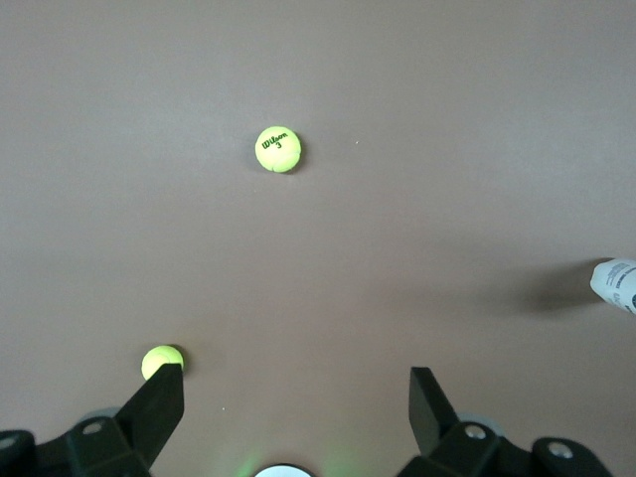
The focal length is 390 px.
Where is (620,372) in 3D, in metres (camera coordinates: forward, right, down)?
(0.645, 0.505, 0.218)

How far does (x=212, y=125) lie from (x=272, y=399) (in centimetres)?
48.9

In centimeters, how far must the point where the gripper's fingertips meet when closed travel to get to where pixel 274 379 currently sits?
56.0

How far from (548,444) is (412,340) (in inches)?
22.86

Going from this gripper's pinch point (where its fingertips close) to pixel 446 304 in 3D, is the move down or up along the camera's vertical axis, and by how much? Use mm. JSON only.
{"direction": "down", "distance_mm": 42}

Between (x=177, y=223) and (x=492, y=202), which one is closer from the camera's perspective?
(x=492, y=202)

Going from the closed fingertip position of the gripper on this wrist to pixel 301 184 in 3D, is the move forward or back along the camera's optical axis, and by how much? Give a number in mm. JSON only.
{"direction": "forward", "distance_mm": 466}

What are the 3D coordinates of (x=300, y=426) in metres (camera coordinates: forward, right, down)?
(0.701, -0.037, 0.336)

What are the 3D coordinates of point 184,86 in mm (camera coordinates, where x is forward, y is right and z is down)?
(618, -221, -251)

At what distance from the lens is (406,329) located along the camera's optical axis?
2.157 ft

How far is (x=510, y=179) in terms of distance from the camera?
60.7 centimetres

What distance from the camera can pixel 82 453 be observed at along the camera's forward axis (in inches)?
3.74

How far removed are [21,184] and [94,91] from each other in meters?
0.211

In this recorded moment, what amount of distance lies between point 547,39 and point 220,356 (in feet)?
2.415

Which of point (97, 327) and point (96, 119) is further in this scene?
point (97, 327)

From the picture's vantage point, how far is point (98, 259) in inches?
26.55

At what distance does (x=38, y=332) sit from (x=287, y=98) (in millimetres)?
621

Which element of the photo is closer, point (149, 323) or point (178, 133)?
point (178, 133)

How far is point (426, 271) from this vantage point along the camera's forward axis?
64.0cm

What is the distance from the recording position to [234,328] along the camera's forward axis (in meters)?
0.678

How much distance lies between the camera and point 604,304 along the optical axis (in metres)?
0.629

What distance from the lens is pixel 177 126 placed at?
0.628 metres

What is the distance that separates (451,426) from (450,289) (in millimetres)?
557

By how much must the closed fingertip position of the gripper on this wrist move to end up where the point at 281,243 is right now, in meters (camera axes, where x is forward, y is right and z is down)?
(0.484, -0.056, -0.060)

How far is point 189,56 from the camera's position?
23.99 inches
